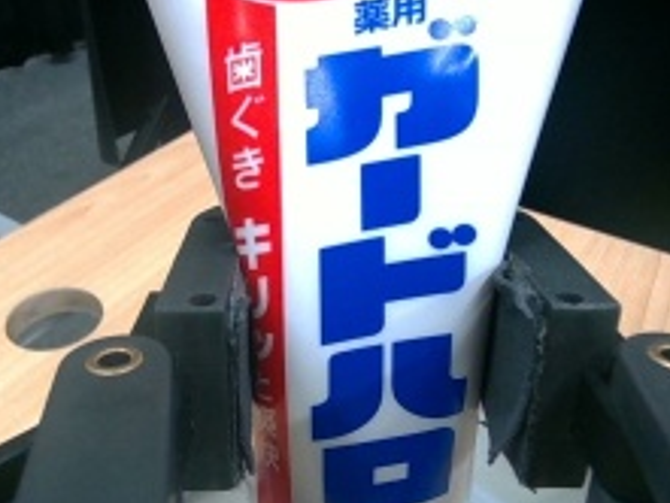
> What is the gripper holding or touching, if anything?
A white tube with Japanese writing
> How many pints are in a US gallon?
There are eight pints in a US gallon.
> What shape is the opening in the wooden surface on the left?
It is a round hole, which looks oval from this angle.
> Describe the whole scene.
Two black gripper jaws are on either side of a white tube with large blue Japanese characters and a red stripe down its left side. Behind it is a light wood-coloured surface with a round hole in it. The background further back is mostly dark, with some grey at the upper left.
> Would you say the spot at pixel (644, 86) or the spot at pixel (335, 77) is farther from the camera?
The spot at pixel (644, 86).
> Find the distance between the spot at pixel (144, 419) and the camera. Answer in centimeters.
Approx. 6.4 cm.
